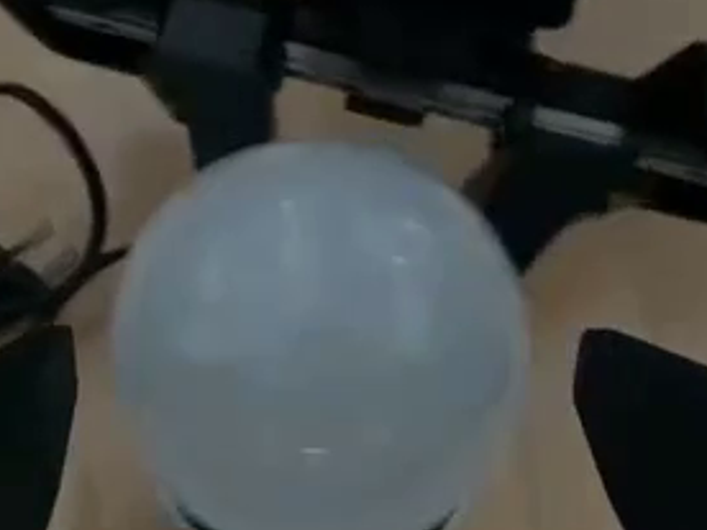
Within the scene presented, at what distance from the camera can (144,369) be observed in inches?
4.22

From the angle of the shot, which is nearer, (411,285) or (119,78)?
(411,285)

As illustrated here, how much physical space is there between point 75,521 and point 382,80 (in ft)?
0.486

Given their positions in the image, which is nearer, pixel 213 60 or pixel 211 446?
pixel 211 446

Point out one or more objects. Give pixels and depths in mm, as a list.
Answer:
- lightbulb (316, 364): 101 mm

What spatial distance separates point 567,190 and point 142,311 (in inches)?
3.96

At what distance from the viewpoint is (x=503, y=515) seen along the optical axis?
0.787 feet

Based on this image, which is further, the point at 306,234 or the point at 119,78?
the point at 119,78

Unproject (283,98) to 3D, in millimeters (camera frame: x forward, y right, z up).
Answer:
(263, -23, 53)

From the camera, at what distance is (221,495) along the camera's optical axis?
10.8 centimetres

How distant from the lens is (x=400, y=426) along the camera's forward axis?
102mm

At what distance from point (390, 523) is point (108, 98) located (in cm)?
19.1

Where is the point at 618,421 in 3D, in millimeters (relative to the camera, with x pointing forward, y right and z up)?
(101, 30, -18)

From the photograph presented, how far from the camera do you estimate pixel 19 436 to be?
85 millimetres

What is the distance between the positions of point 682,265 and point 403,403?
17.9 cm

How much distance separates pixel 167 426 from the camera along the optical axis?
107 millimetres

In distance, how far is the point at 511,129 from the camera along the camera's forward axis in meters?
0.173

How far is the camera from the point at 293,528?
10.9cm
